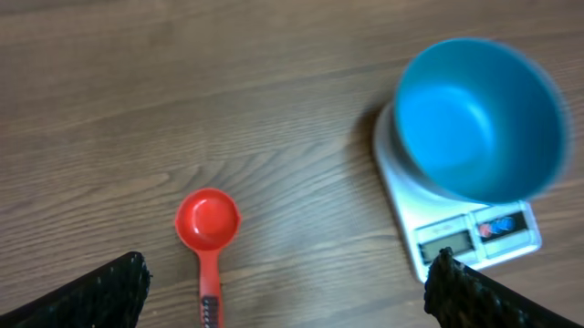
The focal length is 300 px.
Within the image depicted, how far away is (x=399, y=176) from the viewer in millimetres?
326

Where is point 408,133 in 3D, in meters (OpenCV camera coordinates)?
(0.127, -0.035, 0.326)

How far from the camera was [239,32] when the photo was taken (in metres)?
0.39

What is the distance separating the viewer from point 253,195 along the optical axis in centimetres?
33.8

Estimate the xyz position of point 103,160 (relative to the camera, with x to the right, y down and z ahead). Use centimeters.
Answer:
(-21.5, -0.5, 33.3)

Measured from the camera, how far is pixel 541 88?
29.0 centimetres

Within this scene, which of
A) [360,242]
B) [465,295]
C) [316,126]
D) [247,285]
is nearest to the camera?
[465,295]

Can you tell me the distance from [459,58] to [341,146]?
0.15 metres

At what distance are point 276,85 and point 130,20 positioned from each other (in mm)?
209

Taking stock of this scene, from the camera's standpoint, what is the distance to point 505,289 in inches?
2.77

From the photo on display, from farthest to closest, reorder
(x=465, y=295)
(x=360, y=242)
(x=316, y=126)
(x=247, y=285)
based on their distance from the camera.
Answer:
(x=316, y=126)
(x=360, y=242)
(x=247, y=285)
(x=465, y=295)

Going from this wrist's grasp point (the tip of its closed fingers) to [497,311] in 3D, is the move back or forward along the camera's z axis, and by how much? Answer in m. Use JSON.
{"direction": "back", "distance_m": 0.028}

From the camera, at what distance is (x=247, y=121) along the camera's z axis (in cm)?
35.9

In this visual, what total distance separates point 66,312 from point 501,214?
39.7 cm

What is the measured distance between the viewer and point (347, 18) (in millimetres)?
409

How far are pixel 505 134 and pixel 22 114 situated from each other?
55.0cm

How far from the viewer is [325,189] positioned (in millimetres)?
347

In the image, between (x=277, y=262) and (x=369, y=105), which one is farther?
(x=369, y=105)

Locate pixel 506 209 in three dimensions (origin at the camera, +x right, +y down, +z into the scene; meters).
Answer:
(0.246, 0.051, 0.338)

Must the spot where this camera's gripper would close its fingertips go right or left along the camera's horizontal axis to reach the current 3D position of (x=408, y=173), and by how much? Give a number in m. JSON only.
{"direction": "right", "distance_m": 0.119}

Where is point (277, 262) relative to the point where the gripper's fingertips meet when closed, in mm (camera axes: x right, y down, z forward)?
(-16, 73, 227)

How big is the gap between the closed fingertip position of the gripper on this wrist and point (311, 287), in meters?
0.24

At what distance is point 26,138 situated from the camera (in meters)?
0.33

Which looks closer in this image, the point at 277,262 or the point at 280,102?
the point at 277,262

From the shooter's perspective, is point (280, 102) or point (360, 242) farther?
point (280, 102)

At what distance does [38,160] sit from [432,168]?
43.6cm

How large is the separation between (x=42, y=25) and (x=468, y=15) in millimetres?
576
